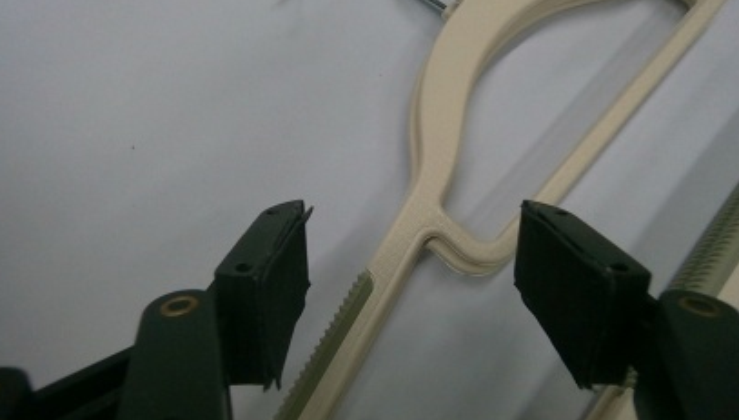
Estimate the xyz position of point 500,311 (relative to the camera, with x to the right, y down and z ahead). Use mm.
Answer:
(42, 33, 126)

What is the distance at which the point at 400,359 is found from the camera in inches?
4.79

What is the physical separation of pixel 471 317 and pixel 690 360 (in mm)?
75

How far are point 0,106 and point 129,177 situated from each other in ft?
0.208

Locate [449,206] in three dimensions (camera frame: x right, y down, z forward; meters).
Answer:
(0.028, -0.001, 0.137)

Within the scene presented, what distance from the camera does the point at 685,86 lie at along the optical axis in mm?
152

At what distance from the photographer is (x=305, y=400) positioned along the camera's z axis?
117 mm

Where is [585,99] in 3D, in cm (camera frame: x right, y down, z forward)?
(8.4, -4.3, 15.1)

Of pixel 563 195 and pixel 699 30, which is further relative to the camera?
pixel 699 30

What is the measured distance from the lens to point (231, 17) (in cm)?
16.6

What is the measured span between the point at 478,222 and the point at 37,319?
0.148m

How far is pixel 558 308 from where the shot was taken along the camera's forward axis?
82 mm

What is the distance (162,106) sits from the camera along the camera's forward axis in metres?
0.152

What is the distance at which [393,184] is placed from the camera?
14.0 cm

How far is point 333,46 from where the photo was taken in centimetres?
16.0

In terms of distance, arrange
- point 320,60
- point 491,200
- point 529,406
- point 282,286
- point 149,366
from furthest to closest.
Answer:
point 320,60, point 491,200, point 529,406, point 282,286, point 149,366

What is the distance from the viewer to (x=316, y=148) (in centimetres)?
14.5

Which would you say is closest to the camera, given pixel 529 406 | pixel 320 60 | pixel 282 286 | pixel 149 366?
pixel 149 366

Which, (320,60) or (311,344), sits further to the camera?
(320,60)

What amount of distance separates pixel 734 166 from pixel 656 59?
0.050 metres

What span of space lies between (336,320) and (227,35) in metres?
0.124

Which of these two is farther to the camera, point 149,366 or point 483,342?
point 483,342

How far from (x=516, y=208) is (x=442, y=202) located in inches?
1.05
